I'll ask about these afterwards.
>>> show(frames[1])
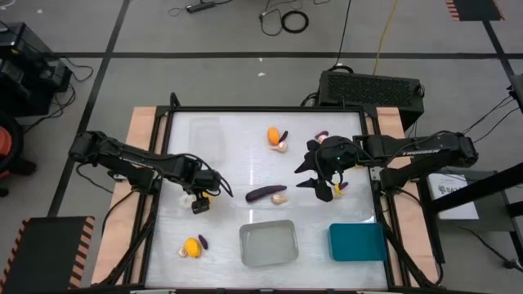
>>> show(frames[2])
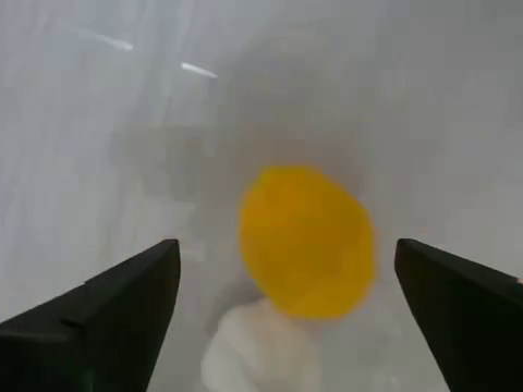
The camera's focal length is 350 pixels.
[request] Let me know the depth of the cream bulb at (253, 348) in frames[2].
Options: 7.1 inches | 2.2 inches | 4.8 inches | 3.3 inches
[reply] 7.1 inches
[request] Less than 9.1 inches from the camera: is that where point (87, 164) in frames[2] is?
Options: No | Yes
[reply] Yes
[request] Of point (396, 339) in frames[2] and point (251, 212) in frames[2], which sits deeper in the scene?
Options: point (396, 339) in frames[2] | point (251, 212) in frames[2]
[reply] point (396, 339) in frames[2]
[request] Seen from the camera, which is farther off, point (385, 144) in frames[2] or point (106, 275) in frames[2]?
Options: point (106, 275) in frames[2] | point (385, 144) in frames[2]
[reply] point (385, 144) in frames[2]
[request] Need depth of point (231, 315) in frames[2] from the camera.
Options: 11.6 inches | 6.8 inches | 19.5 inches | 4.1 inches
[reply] 6.8 inches
